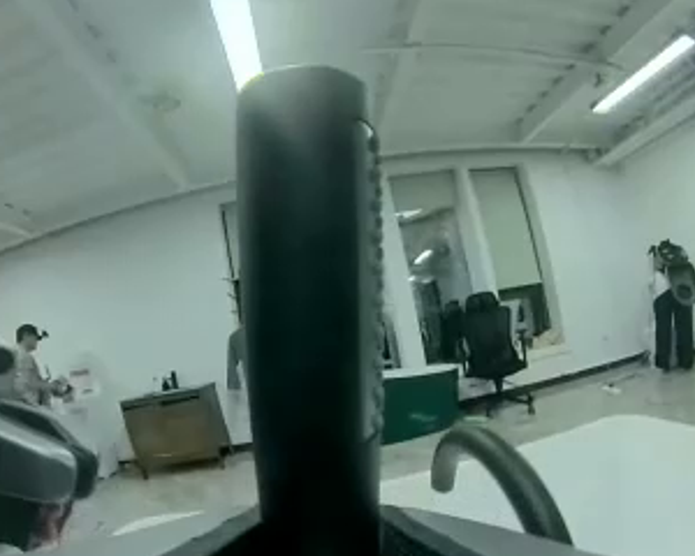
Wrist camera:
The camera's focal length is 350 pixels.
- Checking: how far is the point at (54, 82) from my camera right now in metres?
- 1.64 metres.
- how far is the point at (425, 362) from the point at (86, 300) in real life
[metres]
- 3.48 metres.
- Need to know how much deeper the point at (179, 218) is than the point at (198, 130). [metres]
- 0.71 metres.
